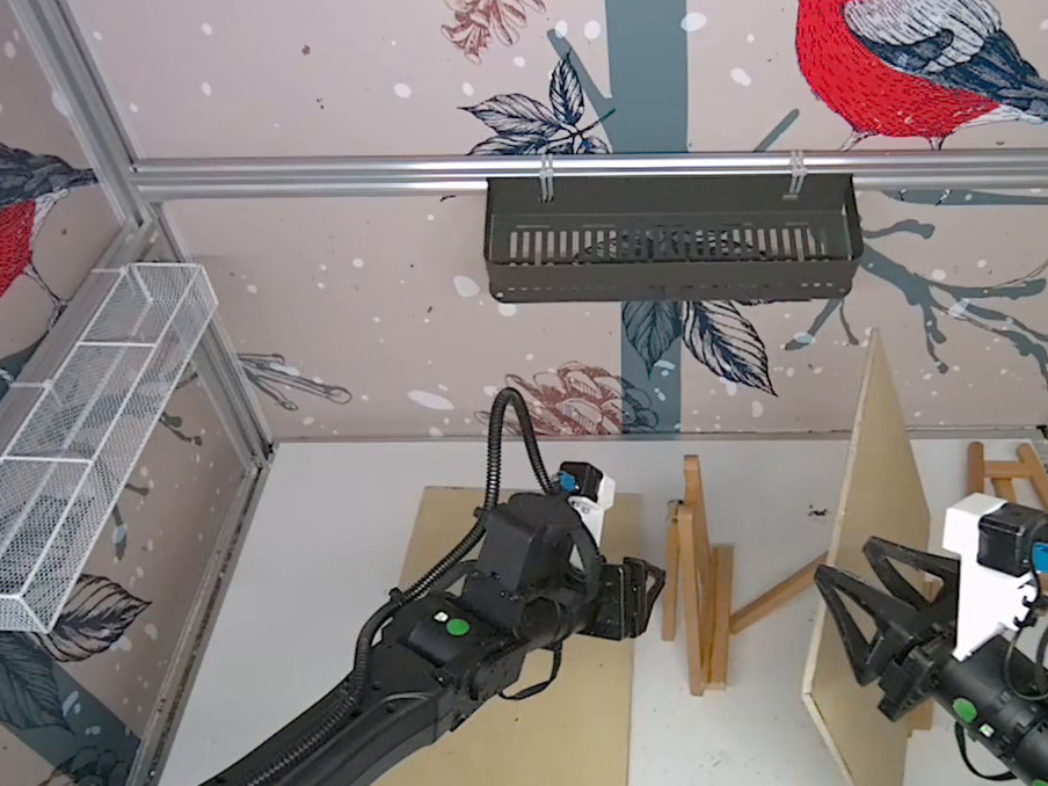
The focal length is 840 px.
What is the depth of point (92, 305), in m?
0.864
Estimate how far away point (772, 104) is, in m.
0.920
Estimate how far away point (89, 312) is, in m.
0.856
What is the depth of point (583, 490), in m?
0.702
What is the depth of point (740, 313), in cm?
113.1
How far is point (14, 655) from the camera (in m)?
0.797
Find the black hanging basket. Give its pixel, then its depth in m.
(752, 238), 0.954 m
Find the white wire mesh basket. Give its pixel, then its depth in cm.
(9, 559), 71.1 cm
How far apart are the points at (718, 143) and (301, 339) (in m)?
0.600
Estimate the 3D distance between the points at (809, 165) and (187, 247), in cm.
74.4
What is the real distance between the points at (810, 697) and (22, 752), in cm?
74.5
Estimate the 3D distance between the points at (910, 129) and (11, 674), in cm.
107.6
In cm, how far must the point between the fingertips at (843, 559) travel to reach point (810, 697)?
11.7
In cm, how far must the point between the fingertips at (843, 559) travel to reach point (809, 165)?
53.8
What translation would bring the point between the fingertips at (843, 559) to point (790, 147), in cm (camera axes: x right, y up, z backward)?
3.9, 43.8, -36.3
